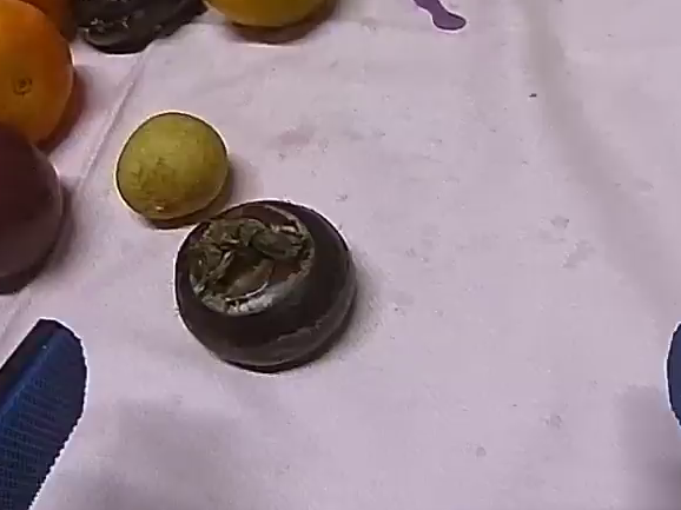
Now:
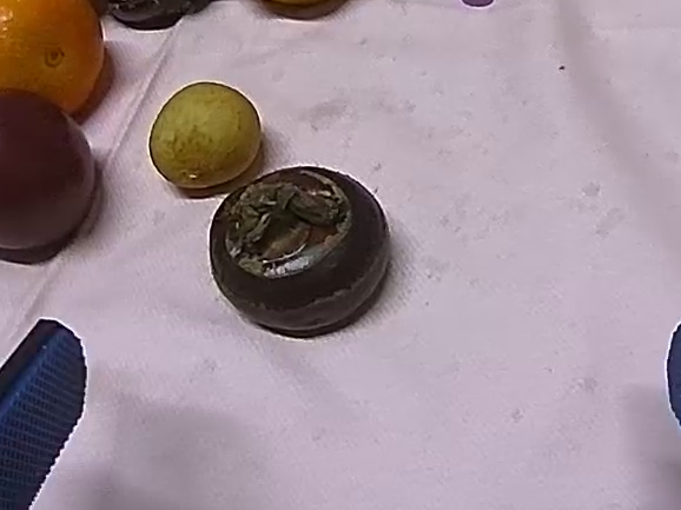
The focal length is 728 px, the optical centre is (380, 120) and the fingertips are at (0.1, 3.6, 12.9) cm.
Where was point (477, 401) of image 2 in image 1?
[442, 436]
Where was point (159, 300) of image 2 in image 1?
[126, 331]
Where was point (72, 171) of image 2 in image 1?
[40, 201]
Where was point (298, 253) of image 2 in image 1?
[261, 290]
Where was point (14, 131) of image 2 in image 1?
out of view
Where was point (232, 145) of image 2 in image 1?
[198, 176]
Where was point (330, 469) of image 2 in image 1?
[301, 496]
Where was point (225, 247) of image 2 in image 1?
[189, 283]
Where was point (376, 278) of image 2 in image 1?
[340, 314]
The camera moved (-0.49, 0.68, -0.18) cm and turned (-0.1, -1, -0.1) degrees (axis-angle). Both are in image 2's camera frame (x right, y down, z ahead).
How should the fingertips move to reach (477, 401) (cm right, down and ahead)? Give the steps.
Match in image 1: (442, 436)
Lens distortion: too large to triangulate
Depth by eye ≈ 13.7 cm
Right of the camera ≈ 1.9 cm
Down from the camera ≈ 5.6 cm
Offset = (right, down, depth) - fingertips = (1.9, 5.6, 13.7) - (0.1, 3.6, 12.9) = (1.8, 2.0, 0.8) cm
Would closing now pinch that exact spot? no
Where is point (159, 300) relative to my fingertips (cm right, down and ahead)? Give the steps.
Match in image 1: (126, 331)
Lens distortion: too large to triangulate
Depth by eye ≈ 15.6 cm
Right of the camera ≈ -5.0 cm
Down from the camera ≈ 4.1 cm
Offset = (right, down, depth) - fingertips = (-5.0, 4.1, 15.6) - (0.1, 3.6, 12.9) = (-5.1, 0.5, 2.7) cm
Would closing now pinch that exact spot? no
